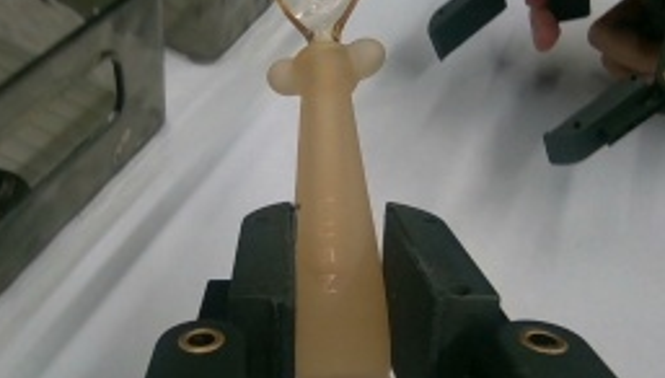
[request] How far does the spoon at (335, 236) lie from the point of view of this shot in mm? Leave out the unit.
[reply] 91
[request] Please give distance of the spoon at (335, 236) from point (379, 306). Use mm. Leave out the unit.
[reply] 13
[request] How much more distant than point (53, 317) is point (125, 154) in mm? Leave out the unit.
[reply] 43
[request] How far does the camera sit from point (404, 81) in mm? Leave out the unit.
[reply] 309
[request] Quick one: depth of point (133, 185) in mm? Leave out the unit.
[reply] 228
